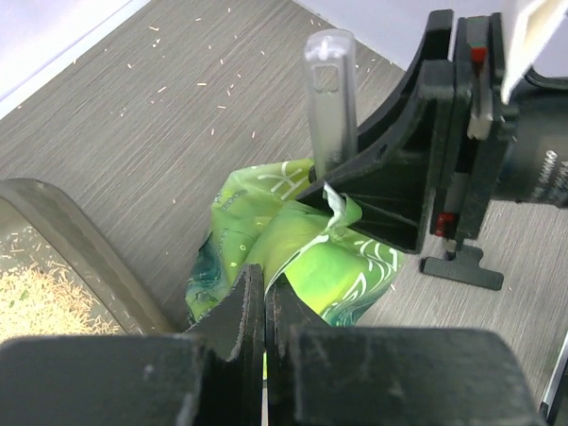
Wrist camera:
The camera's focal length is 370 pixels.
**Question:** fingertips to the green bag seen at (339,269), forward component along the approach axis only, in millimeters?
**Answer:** 34

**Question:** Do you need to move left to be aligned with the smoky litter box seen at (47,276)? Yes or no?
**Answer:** Yes

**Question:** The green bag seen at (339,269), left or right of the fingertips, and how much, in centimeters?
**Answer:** right by 4.2

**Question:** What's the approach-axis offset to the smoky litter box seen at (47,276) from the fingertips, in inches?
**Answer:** 5.1

